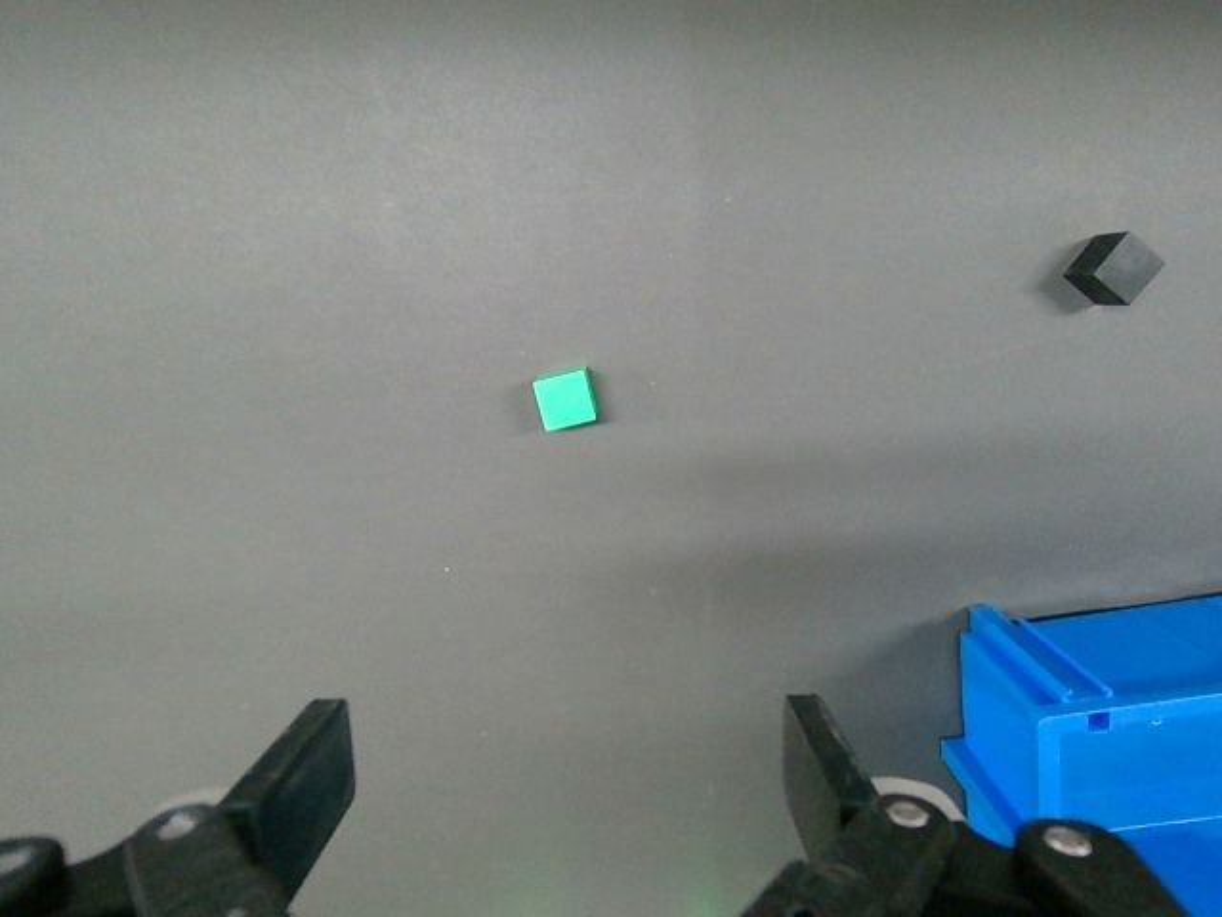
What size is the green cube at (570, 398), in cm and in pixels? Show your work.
Actual size ≈ 3.9 cm
Opposite edges: (540, 406), (593, 392)
Size in pixels = √((593 - 540)² + (406 - 392)²) = 55 px
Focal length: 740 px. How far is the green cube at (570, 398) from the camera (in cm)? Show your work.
Depth = focal length × actual size / size in pixels = 740 × 3.9 / 55 = 52.5 cm
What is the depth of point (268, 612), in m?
0.576
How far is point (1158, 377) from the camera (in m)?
0.534
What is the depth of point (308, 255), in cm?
51.3
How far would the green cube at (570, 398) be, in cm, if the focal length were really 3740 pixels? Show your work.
Depth = focal length × actual size / size in pixels = 3740 × 3.9 / 55 = 265.2 cm
